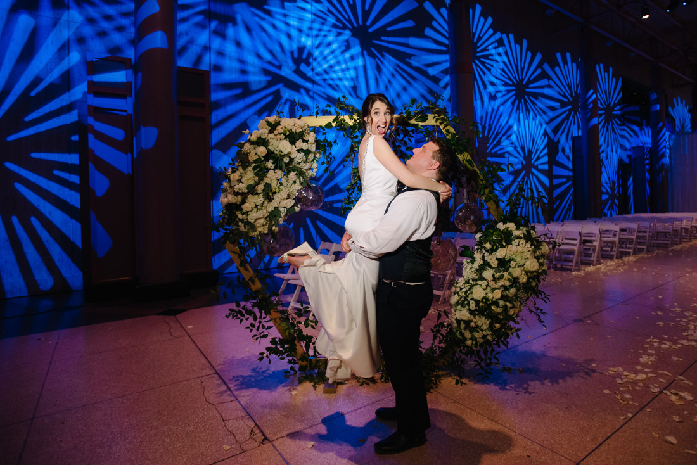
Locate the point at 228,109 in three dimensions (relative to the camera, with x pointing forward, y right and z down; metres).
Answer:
(7.77, -2.33, -2.39)

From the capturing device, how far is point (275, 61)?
27.3ft

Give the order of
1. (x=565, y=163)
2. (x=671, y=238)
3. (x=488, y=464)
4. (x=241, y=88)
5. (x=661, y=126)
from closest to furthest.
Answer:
(x=488, y=464), (x=241, y=88), (x=671, y=238), (x=565, y=163), (x=661, y=126)

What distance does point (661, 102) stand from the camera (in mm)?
18844

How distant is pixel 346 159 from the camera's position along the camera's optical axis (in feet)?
11.0

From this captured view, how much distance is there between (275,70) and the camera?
27.3ft

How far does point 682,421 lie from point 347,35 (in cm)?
935

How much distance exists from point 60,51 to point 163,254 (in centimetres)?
367

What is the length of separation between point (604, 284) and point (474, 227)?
4376 millimetres

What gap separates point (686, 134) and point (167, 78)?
933 inches

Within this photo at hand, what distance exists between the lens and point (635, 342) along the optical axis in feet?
11.4

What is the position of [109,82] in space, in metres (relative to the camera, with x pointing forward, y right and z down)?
(6.18, -3.68, -2.31)

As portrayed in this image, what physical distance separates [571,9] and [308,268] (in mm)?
15825

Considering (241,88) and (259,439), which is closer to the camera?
(259,439)

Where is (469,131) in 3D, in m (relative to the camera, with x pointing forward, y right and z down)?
(9.95, 3.01, -2.51)

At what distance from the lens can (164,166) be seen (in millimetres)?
5535

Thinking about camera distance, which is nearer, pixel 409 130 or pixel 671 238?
pixel 409 130

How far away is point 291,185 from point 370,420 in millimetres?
1496

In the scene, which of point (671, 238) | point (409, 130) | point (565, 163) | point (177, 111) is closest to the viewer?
point (409, 130)

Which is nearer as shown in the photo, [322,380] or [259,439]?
[259,439]

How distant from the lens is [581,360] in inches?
123

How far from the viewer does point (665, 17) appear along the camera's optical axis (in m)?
16.0

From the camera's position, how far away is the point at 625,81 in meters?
18.0
